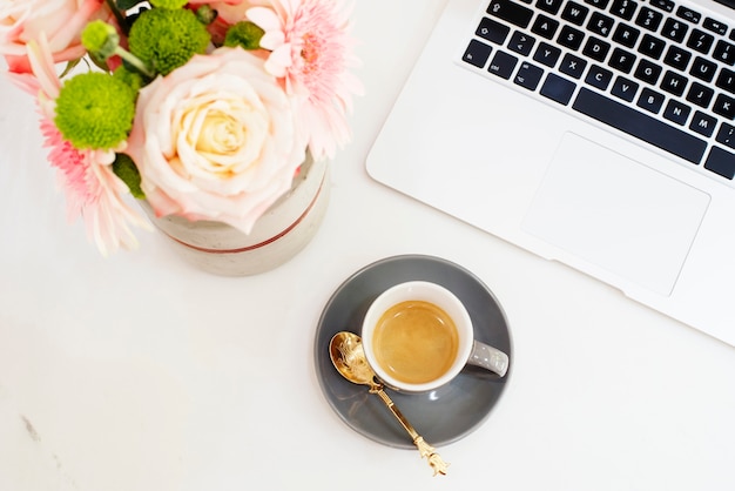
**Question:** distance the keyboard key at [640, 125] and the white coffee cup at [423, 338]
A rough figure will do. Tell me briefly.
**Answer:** Estimated: 21 cm.

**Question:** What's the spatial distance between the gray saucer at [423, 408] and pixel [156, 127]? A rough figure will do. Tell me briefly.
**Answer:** Around 27 cm.

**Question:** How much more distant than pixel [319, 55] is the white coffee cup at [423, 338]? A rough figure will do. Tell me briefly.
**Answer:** Around 15 cm, I think.

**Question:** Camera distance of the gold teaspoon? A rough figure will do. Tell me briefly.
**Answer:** Roughly 64 cm from the viewpoint.

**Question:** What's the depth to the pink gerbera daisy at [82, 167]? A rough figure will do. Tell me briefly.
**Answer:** 49 cm from the camera.

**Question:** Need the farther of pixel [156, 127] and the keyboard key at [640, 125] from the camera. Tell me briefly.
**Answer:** The more distant is the keyboard key at [640, 125].

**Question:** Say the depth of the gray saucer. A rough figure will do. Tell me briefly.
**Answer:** Its depth is about 65 cm.

